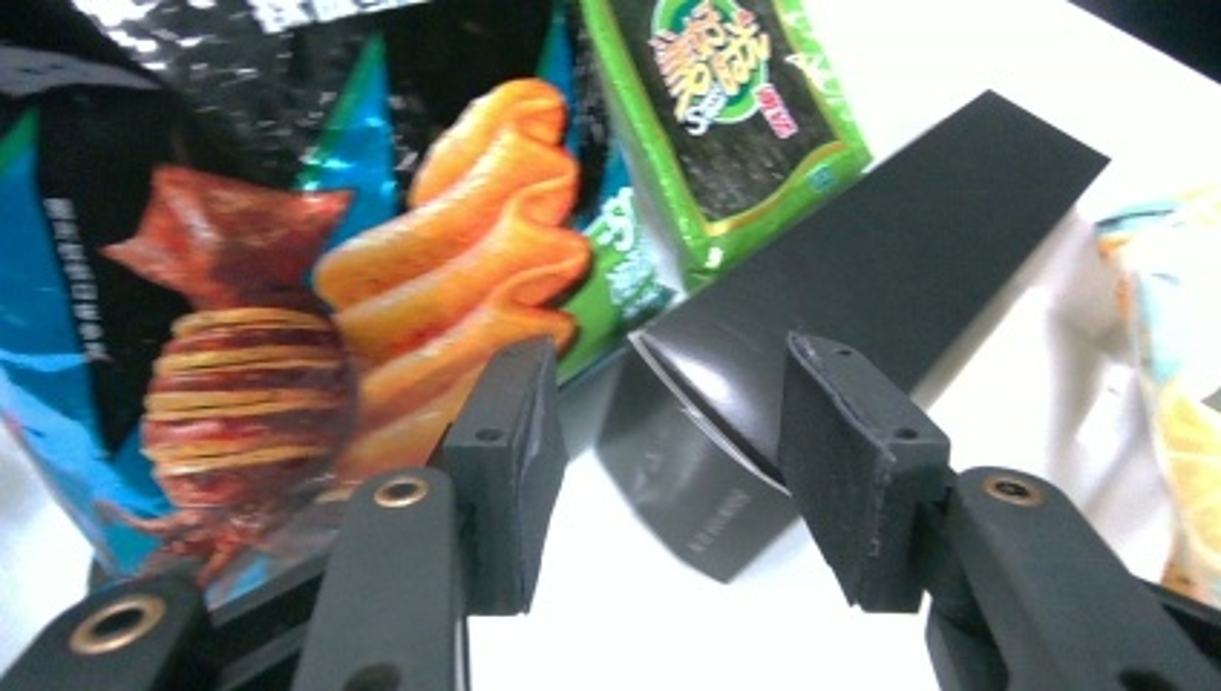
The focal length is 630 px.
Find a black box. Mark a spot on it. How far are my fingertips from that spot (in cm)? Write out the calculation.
Where the fingertips would meet: pixel (664, 387), depth ≈ 11.4 cm
Black box: pixel (879, 277), depth ≈ 15.0 cm
Forward = object depth - fingertip depth = 15.0 - 11.4 = 3.6 cm
Right of the fingertips ≈ 5.5 cm
Down from the fingertips ≈ -2.4 cm
Distance = √(forward² + right² + down²) = √(3.6² + 5.5² + (-2.4)²) = 7.0 cm
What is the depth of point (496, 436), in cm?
7.4
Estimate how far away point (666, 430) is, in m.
0.13
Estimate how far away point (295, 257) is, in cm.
8.8
